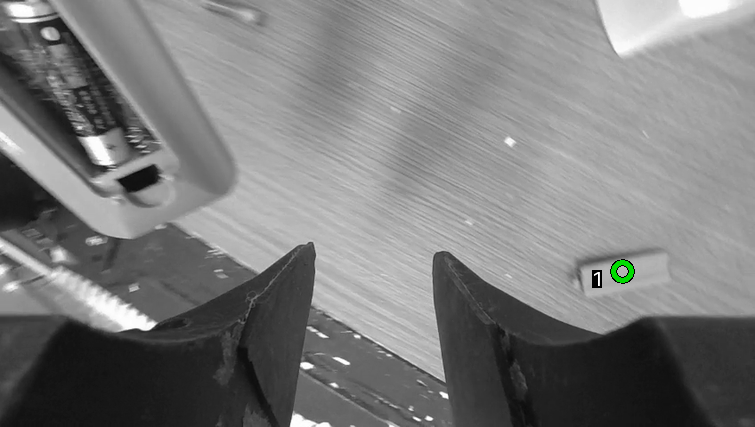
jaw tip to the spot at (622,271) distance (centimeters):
21
